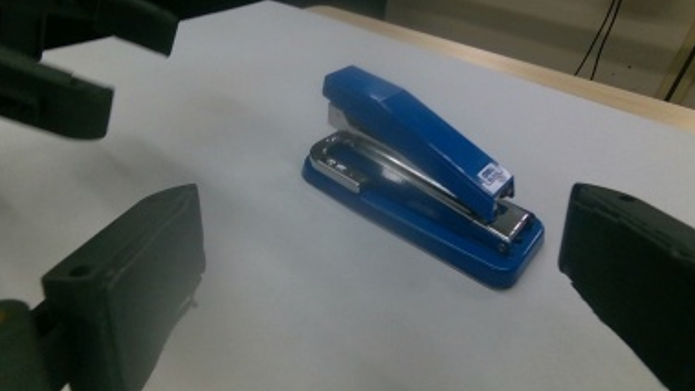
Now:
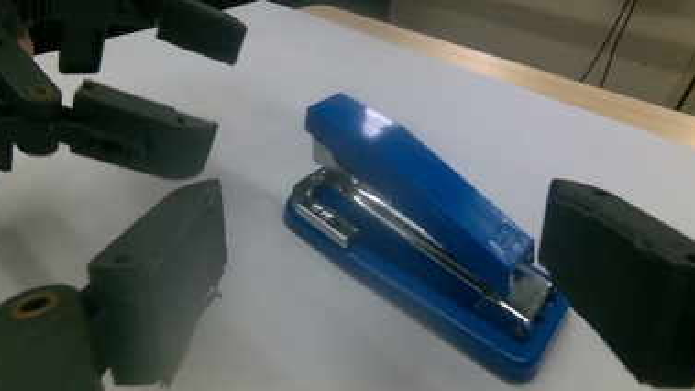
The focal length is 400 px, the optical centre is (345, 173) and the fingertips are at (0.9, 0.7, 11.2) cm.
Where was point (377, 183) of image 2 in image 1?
[384, 137]
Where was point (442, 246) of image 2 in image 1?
[440, 185]
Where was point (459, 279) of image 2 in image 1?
[454, 211]
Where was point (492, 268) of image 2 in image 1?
[479, 199]
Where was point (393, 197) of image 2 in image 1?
[398, 148]
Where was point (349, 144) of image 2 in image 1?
[360, 104]
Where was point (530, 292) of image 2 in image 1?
[511, 220]
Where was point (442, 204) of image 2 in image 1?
[439, 148]
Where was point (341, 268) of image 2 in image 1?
[354, 211]
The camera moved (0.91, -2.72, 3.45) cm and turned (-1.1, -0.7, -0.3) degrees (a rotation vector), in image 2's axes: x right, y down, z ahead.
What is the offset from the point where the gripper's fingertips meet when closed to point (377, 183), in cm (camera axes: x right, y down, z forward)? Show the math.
Match in image 1: (384, 137)
Lens distortion: small
Without the rotation = (384, 137) rotated by (1.1, 0.7, 0.3) degrees = (389, 129)
Parallax in y = 129 - 183 = -54 px
Pixels from centre = 129 - 173 = -44 px
Depth = (focal length × move down - pixels from centre × move ahead) / parallax = (400 × (-2.72) - (-44) × 3.45) / (-54) = (-1088 - (-151.8)) / (-54) = -936.2 / (-54) = 17.3 cm
Right of the camera = (x - centre x) × depth / focal length = (377 - 345) × 17.3 / 400 = 1.4 cm
Down from the camera = (y - centre y) × depth / focal length = (183 - 173) × 17.3 / 400 = 0.4 cm
Offset = (right, down, depth) - fingertips = (1.4, 0.4, 17.3) - (0.9, 0.7, 11.2) = (0.5, -0.3, 6.1) cm
Would closing now pinch that exact spot? no
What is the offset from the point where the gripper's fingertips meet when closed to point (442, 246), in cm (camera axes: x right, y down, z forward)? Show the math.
Match in image 1: (440, 185)
Lens distortion: small
Without the rotation = (440, 185) rotated by (1.1, 0.7, 0.3) degrees = (445, 178)
Parallax in y = 178 - 246 = -68 px
Pixels from centre = 178 - 173 = 5 px
Depth = (focal length × move down - pixels from centre × move ahead) / parallax = (400 × (-2.72) - 5 × 3.45) / (-68) = (-1088 - 17.25) / (-68) = -1105.25 / (-68) = 16.3 cm
Right of the camera = (x - centre x) × depth / focal length = (442 - 345) × 16.3 / 400 = 4.0 cm
Down from the camera = (y - centre y) × depth / focal length = (246 - 173) × 16.3 / 400 = 3.0 cm
Offset = (right, down, depth) - fingertips = (4.0, 3.0, 16.3) - (0.9, 0.7, 11.2) = (3.1, 2.3, 5.1) cm
Would closing now pinch that exact spot? no
